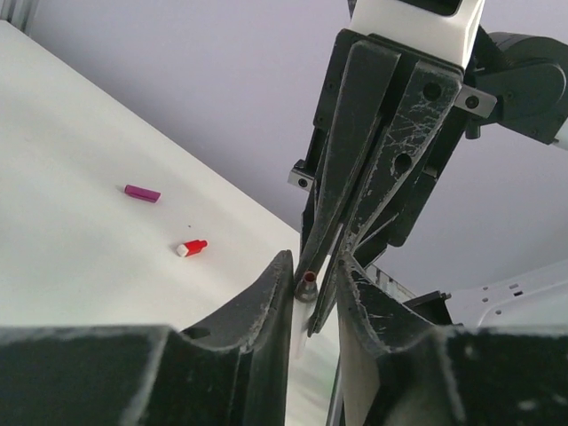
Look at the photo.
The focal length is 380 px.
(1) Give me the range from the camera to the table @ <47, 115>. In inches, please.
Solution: Roughly 20.5 inches.
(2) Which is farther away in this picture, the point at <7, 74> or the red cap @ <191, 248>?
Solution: The point at <7, 74>.
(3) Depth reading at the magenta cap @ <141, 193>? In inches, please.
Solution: Roughly 19.4 inches.
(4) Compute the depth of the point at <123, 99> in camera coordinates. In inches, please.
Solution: Roughly 27.8 inches.
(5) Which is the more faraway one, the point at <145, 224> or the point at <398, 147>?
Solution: The point at <145, 224>.
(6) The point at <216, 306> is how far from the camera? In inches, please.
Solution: Roughly 16.8 inches.
